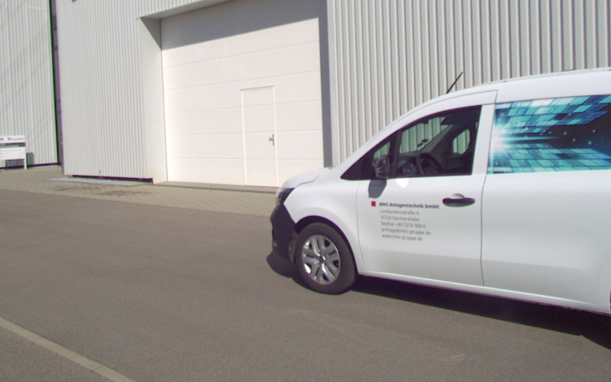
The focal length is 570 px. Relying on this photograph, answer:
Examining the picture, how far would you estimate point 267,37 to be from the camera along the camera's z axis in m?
12.6

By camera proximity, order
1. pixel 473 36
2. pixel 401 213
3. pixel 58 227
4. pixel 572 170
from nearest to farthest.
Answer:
pixel 572 170
pixel 401 213
pixel 473 36
pixel 58 227

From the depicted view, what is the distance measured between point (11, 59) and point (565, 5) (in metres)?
23.9

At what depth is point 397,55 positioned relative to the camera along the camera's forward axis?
32.0ft

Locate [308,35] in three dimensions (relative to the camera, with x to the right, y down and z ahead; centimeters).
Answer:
(6, -321, 1184)

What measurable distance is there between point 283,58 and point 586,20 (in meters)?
6.30

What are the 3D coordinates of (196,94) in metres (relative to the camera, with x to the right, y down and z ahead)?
(-2.81, -2.43, 14.40)

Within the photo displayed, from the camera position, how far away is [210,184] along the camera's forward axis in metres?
14.4

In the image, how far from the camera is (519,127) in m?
3.96

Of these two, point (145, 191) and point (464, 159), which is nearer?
point (464, 159)

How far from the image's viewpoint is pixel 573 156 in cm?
375

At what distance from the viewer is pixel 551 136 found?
382 centimetres

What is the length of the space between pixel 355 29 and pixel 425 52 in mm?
1506

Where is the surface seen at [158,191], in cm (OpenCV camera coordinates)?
(-361, 0, 1380)

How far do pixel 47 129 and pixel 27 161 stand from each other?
1.70 metres

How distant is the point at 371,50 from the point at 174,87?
22.1ft

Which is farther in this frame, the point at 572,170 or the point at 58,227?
the point at 58,227

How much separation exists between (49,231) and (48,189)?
716 cm

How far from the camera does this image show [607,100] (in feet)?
11.9

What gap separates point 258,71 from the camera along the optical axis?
42.3 ft

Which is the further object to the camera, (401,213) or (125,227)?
(125,227)

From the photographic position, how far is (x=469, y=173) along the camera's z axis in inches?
164

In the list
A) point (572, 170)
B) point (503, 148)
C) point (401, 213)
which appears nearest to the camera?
point (572, 170)
